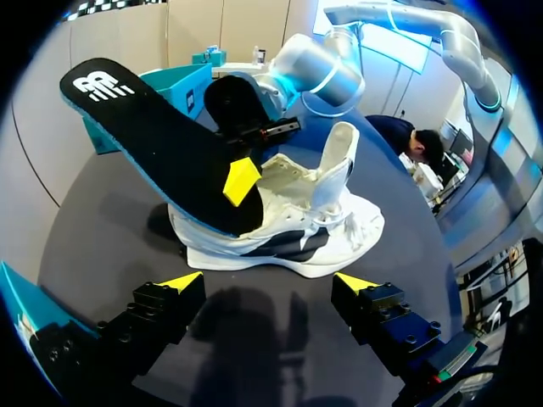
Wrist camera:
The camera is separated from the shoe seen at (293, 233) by 6.7 inches.
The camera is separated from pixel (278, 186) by 8.1 inches.
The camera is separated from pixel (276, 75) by 10.3 inches.
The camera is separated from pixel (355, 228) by 7.5 inches.
